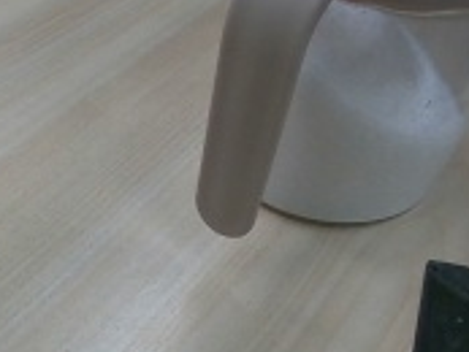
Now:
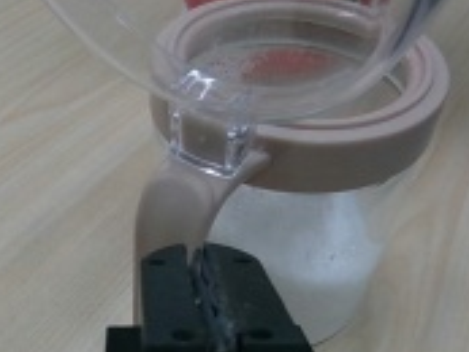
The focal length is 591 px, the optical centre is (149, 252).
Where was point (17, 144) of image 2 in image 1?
[63, 8]
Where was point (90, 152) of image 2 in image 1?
[142, 20]
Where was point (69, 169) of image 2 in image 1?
[119, 35]
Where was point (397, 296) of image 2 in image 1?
out of view
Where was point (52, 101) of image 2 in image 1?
out of view
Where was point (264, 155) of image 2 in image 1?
out of view
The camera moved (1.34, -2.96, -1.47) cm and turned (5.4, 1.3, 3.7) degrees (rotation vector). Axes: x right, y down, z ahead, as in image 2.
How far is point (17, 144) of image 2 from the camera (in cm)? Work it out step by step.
In image 1: (63, 8)
Lens distortion: small
Without the rotation = (63, 8) rotated by (-5.4, -1.3, -3.7) degrees = (39, 76)
Disparity in y = 76 - 144 = -68 px
Pixels from centre = 76 - 252 = -176 px
Depth = (focal length × move down - pixels from centre × move ahead) / disparity = (591 × (-2.96) - (-176) × (-1.47)) / (-68) = (-1749.36 - 258.72) / (-68) = -2008.08 / (-68) = 29.5 cm
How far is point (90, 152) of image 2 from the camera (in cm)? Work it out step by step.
In image 1: (142, 20)
Lens distortion: small
Without the rotation = (142, 20) rotated by (-5.4, -1.3, -3.7) degrees = (116, 83)
Disparity in y = 83 - 152 = -69 px
Pixels from centre = 83 - 252 = -169 px
Depth = (focal length × move down - pixels from centre × move ahead) / disparity = (591 × (-2.96) - (-169) × (-1.47)) / (-69) = (-1749.36 - 248.43) / (-69) = -1997.79 / (-69) = 29.0 cm
